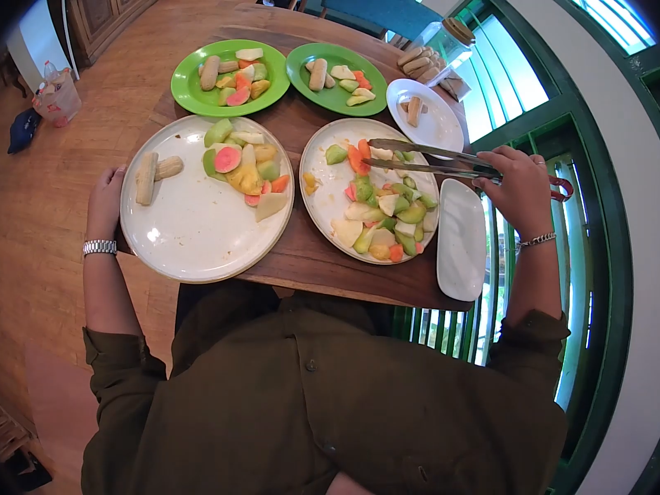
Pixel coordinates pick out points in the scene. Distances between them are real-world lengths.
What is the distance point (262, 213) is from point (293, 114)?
201 mm

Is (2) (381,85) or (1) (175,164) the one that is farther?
(2) (381,85)

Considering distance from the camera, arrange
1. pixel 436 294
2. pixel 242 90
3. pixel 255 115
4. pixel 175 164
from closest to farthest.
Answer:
pixel 175 164
pixel 242 90
pixel 255 115
pixel 436 294

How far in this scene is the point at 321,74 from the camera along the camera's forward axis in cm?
38.6

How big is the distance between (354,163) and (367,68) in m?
0.26

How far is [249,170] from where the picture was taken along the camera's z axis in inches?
12.49

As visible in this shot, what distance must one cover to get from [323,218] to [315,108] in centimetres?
21.7

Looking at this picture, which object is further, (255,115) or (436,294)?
(436,294)

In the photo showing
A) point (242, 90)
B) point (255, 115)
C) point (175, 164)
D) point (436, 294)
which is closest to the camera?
point (175, 164)

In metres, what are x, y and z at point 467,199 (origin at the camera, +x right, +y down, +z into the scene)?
(0.298, -0.106, 0.485)

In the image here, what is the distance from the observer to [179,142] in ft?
1.03

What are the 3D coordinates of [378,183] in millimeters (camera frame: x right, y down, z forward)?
(83, -109, 417)

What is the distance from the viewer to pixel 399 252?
1.226ft

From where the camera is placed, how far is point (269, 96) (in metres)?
0.36

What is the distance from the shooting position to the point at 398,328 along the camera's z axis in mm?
852

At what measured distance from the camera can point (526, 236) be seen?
0.778 feet

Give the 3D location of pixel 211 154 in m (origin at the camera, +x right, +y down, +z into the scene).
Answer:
(-0.169, -0.134, 0.317)

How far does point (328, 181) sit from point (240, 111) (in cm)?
18.3

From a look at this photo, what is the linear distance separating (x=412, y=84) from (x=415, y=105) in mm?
84

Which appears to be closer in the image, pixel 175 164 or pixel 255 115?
pixel 175 164

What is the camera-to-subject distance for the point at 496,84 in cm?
50.0

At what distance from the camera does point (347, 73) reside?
43.5 cm

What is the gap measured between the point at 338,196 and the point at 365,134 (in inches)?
5.69
